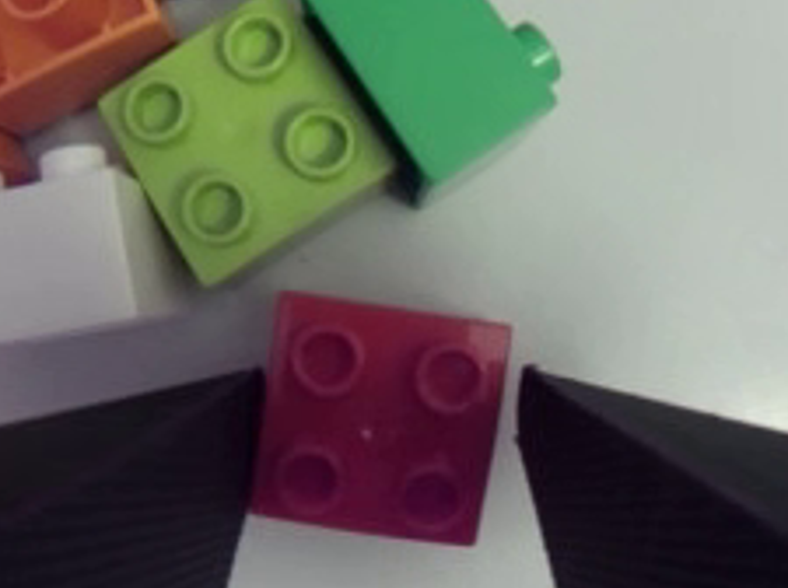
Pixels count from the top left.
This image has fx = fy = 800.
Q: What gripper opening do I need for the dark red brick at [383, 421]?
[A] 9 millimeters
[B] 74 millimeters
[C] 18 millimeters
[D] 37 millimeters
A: [D] 37 millimeters
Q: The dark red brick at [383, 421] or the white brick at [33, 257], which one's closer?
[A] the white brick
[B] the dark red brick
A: [A] the white brick
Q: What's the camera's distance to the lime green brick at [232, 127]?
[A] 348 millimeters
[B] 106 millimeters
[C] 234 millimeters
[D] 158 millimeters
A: [B] 106 millimeters
